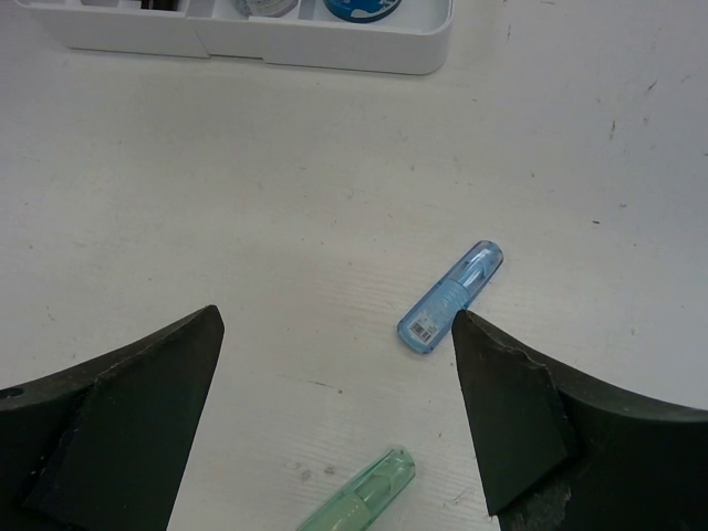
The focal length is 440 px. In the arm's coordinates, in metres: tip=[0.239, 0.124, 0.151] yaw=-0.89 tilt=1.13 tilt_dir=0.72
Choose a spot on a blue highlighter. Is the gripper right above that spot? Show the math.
Blue highlighter: pixel (426, 323)
Spot straight below the gripper: (364, 347)
Error right in the image ~ 0.040 m
Error up in the image ~ 0.014 m
Image right, in the arm's axes = (cos(yaw), sin(yaw)) = (cos(-0.89), sin(-0.89)) = (0.629, -0.777)
Image up, in the arm's axes = (-sin(yaw), cos(yaw)) = (0.777, 0.629)
Move = error right * image right + error up * image up = 0.040 * (0.629, -0.777) + 0.014 * (0.777, 0.629) = (0.036, -0.022) m
New position = tip + move = (0.239, 0.124) + (0.036, -0.022) = (0.275, 0.102) m
Distance to move = sqrt(0.036**2 + (-0.022)**2) = 0.042 m
Lined up (within 0.02 m)? 0.042 >= 0.02, so no
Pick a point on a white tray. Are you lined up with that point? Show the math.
White tray: pixel (406, 43)
Spot straight below the gripper: (364, 347)
Error right in the image ~ 0.031 m
Error up in the image ~ 0.196 m
Image right, in the arm's axes = (cos(yaw), sin(yaw)) = (cos(-0.89), sin(-0.89)) = (0.629, -0.777)
Image up, in the arm's axes = (-sin(yaw), cos(yaw)) = (0.777, 0.629)
Move = error right * image right + error up * image up = 0.031 * (0.629, -0.777) + 0.196 * (0.777, 0.629) = (0.172, 0.099) m
New position = tip + move = (0.239, 0.124) + (0.172, 0.099) = (0.411, 0.223) m
Distance to move = sqrt(0.172**2 + 0.099**2) = 0.198 m
Lined up (within 0.02 m)? 0.198 >= 0.02, so no
